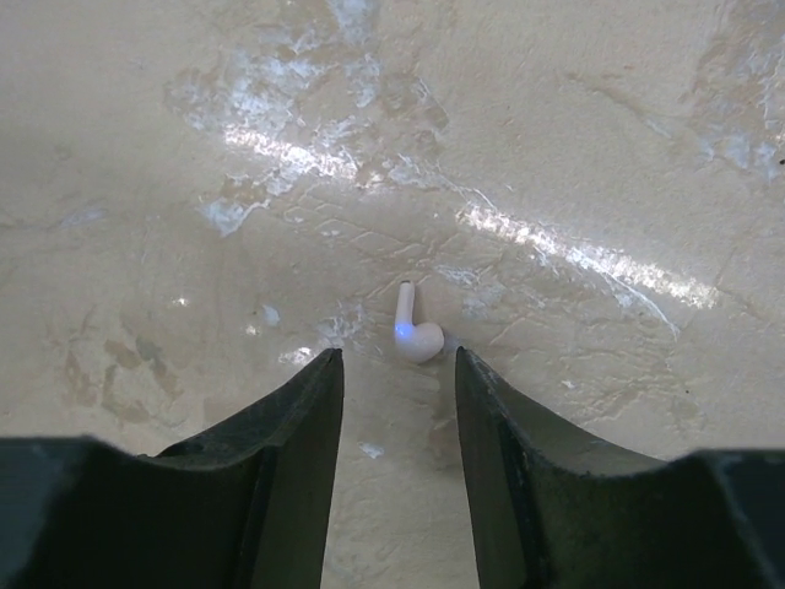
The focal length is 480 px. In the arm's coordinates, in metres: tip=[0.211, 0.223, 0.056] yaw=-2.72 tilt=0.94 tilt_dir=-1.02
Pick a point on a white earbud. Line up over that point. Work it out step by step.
White earbud: at (418, 342)
Spot straight below the gripper: (416, 353)
Error right in the picture ≈ 0.002 m
Error up in the picture ≈ 0.004 m
Picture right, in the arm's axes = (cos(yaw), sin(yaw)) = (cos(-2.72), sin(-2.72)) = (-0.912, -0.409)
Picture up, in the arm's axes = (-sin(yaw), cos(yaw)) = (0.409, -0.912)
Move = error right * picture right + error up * picture up = 0.002 * (-0.912, -0.409) + 0.004 * (0.409, -0.912) = (0.000, -0.004) m
Goal = tip + move = (0.211, 0.223) + (0.000, -0.004) = (0.211, 0.219) m
Distance to move = sqrt(0.000^2 + (-0.004)^2) = 0.004 m
Lined up already (within 0.02 m)? 0.004 < 0.02, so yes
